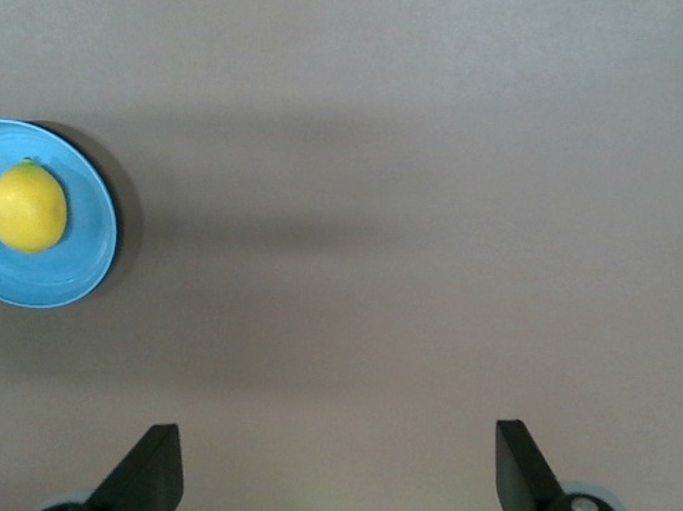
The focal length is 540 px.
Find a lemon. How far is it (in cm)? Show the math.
Pixel: (26, 203)
Edges: (3, 173), (51, 245)
Size in pixels = √((51 - 3)² + (245 - 173)²) = 87 px
True size ≈ 7.9 cm
Depth = focal length × true size / size in pixels = 540 × 7.9 / 87 = 49.0 cm
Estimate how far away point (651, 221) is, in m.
0.53
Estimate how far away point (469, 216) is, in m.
0.54
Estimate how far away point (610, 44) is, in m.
0.48
